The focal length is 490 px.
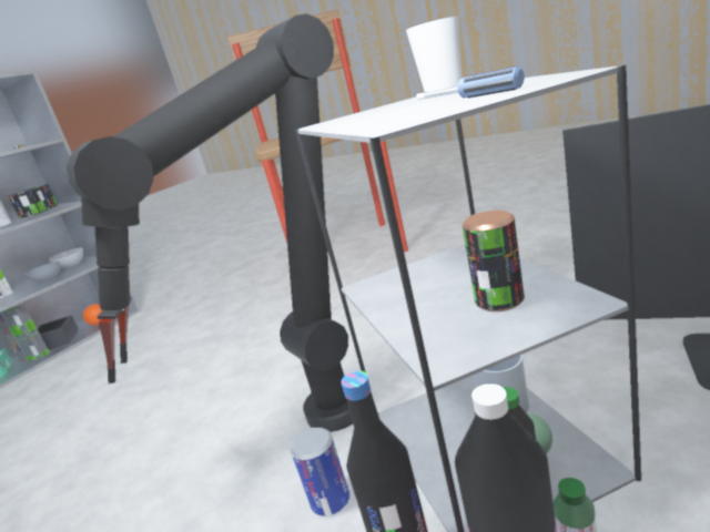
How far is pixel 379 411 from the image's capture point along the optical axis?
954mm

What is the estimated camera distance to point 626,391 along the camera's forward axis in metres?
0.85

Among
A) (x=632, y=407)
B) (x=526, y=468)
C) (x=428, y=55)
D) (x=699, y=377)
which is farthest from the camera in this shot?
(x=699, y=377)

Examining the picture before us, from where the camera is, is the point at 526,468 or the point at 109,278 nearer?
the point at 526,468

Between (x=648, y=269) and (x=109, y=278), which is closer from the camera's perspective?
(x=109, y=278)

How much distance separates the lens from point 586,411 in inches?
32.51

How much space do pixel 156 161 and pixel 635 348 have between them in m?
0.67

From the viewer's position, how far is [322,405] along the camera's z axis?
3.084 ft

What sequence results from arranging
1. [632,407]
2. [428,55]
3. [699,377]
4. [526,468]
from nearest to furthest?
[526,468], [632,407], [428,55], [699,377]

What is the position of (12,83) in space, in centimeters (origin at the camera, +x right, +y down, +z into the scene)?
(-112.7, -60.1, 160.9)

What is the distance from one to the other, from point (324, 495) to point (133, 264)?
2.11 metres

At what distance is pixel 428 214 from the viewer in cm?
208.9

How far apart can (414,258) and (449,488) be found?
112.2 cm

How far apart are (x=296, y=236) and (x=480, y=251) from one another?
13.74 inches

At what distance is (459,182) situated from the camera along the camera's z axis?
97.35 inches

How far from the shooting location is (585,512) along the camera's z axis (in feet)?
1.88

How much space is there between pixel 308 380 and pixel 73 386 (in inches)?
33.12

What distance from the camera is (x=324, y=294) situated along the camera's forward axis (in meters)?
0.88

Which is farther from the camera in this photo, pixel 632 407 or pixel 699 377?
pixel 699 377

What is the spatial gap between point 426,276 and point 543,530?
0.42 meters

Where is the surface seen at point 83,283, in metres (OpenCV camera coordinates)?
(-1.069, 0.068, 1.924)

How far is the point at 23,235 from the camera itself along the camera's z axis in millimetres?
1757

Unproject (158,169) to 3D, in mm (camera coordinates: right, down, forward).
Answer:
(-278, -137, 688)
